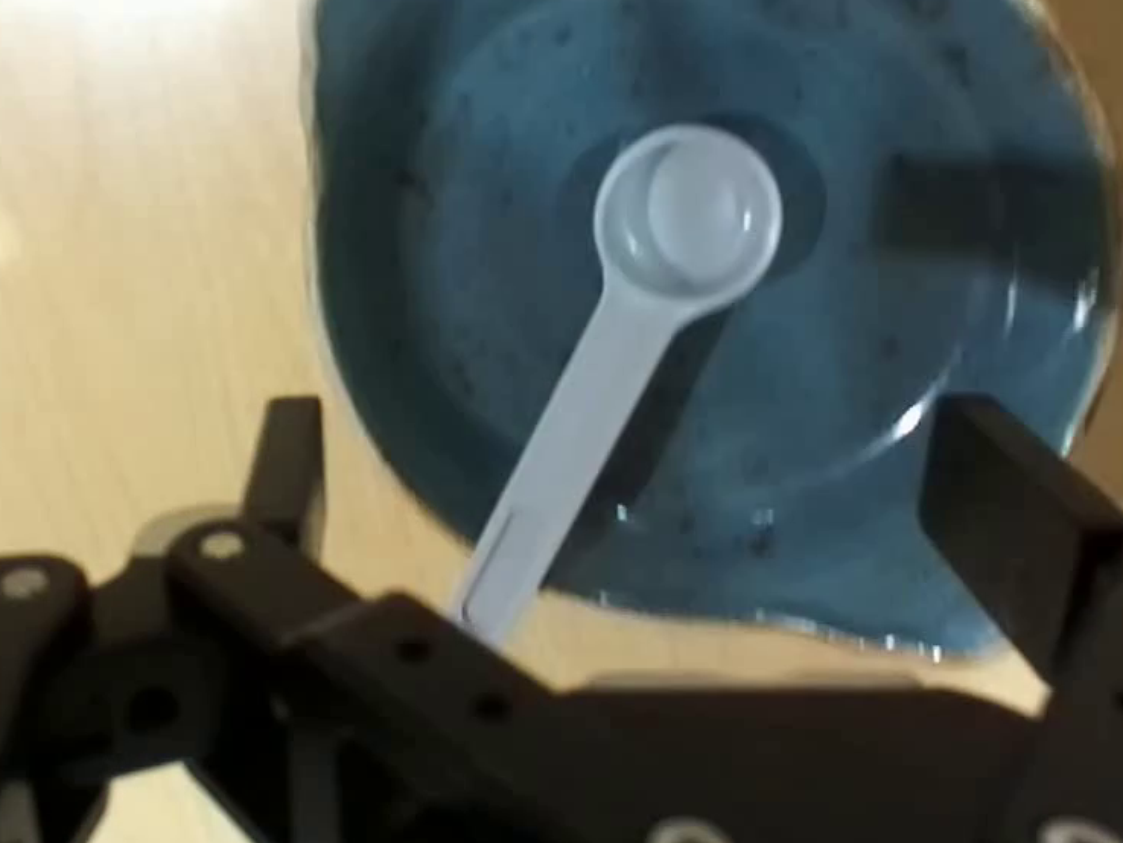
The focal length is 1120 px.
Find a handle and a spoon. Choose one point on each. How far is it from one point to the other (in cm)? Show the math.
Handle: pixel (635, 324), depth ≈ 27.0 cm
Spoon: pixel (690, 195), depth ≈ 27.0 cm
Difference in the image plane ≈ 3.4 cm
Depth difference = 27.0 − 27.0 = 0.0 cm
Straight-line distance = √(difference in the image plane² + depth difference²) = √(3.4² + 0.0²) = 3.4 cm
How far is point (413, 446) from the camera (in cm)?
30.2
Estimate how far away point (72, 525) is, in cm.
38.4
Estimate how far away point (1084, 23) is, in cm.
24.8
